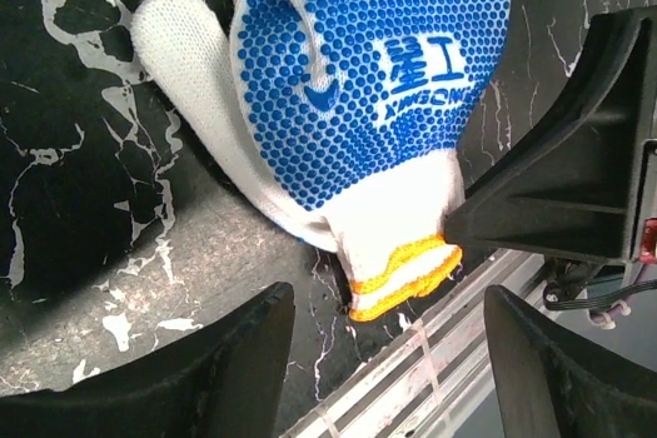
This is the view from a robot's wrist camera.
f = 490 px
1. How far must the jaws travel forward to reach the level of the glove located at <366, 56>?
7.2 cm.
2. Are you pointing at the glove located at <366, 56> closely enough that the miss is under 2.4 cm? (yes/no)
No.
